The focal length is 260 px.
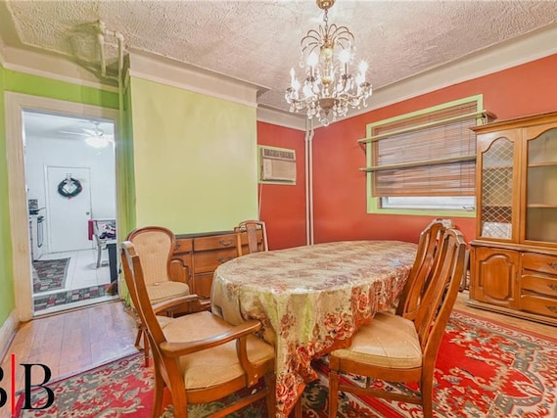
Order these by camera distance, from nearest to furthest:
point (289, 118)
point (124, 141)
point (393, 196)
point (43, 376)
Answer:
point (43, 376)
point (124, 141)
point (393, 196)
point (289, 118)

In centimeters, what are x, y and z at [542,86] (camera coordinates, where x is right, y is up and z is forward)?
(241, 112, 240)

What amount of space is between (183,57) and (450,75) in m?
2.86

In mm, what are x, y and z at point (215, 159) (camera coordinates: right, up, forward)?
(-734, 586, 3108)

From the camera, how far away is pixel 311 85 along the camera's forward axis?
1.80m

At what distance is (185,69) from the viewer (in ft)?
9.23

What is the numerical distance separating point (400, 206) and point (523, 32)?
201 cm

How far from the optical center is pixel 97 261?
513 centimetres

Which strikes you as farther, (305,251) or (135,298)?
(305,251)

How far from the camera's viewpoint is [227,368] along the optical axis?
1.13 meters

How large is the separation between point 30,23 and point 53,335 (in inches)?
101

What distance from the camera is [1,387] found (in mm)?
1672

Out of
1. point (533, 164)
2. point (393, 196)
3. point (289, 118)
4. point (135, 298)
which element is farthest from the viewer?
point (289, 118)

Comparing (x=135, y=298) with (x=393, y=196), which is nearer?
(x=135, y=298)

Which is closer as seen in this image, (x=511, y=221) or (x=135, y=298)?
(x=135, y=298)

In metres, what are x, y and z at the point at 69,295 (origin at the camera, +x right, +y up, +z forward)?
(-2.64, -1.09, 3.35)

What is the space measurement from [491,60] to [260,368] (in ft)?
11.3

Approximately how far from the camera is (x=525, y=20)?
210 centimetres

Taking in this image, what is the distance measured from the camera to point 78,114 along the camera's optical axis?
2.73 m

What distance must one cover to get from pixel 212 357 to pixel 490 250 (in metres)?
2.70

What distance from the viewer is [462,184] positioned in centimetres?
286

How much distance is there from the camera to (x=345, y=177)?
4045 millimetres

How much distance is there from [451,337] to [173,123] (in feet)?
10.6
